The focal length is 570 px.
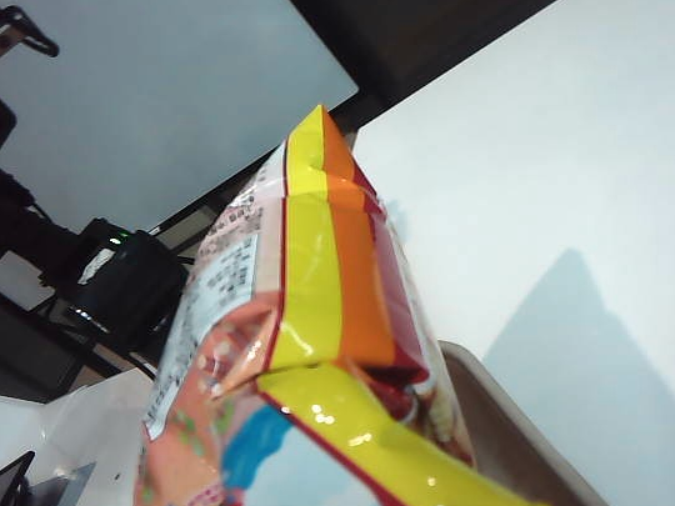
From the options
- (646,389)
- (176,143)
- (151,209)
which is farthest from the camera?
(151,209)

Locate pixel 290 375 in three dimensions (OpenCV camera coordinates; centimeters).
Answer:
(-0.8, 2.0, 9.2)

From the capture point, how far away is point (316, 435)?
8.0 centimetres

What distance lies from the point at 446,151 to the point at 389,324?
0.359m

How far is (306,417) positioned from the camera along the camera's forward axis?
0.083m

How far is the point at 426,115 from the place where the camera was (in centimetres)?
51.9

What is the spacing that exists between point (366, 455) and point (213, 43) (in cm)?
96.2

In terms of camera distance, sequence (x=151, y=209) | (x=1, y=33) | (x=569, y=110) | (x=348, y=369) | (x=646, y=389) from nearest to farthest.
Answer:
1. (x=348, y=369)
2. (x=646, y=389)
3. (x=1, y=33)
4. (x=569, y=110)
5. (x=151, y=209)

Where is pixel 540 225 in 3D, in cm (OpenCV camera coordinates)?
(11.3, -1.5, 31.7)

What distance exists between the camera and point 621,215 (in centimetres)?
28.0

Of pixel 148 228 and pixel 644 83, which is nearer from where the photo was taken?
pixel 644 83

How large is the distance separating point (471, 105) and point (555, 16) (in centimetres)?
10.2

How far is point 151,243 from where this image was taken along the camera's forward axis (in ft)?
1.370

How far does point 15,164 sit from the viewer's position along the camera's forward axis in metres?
1.099

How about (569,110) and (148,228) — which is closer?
(569,110)

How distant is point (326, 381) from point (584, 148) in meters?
0.298

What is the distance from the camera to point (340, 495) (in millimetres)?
73

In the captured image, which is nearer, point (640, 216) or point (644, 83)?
point (640, 216)

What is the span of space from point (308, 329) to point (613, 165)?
0.265 metres

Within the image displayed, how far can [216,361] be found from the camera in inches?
4.06

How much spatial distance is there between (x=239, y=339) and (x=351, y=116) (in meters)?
0.940

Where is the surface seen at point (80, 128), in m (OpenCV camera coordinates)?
(-0.469, -0.228, 1.050)

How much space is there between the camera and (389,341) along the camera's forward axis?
10.7 centimetres
